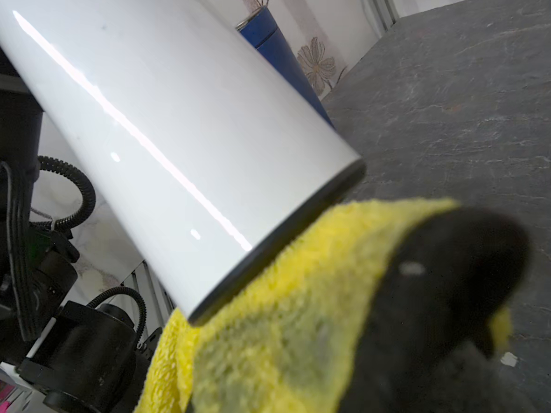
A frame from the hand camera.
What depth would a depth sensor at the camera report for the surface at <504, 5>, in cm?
51.9cm.
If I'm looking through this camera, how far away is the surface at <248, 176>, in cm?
6.0cm.
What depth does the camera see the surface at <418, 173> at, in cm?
38.4cm.
